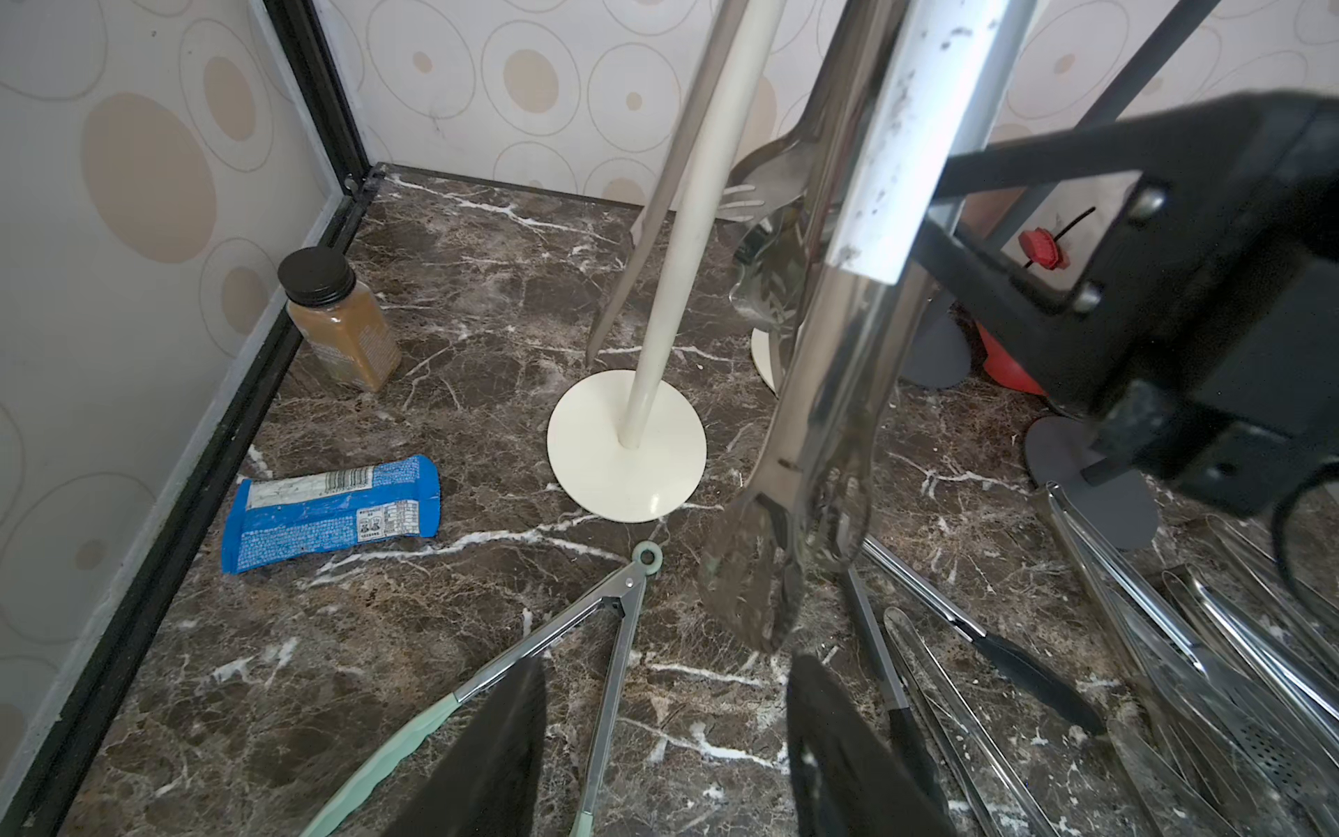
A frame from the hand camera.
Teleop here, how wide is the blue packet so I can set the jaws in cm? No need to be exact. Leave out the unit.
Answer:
5
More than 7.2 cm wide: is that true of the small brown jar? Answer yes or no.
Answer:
No
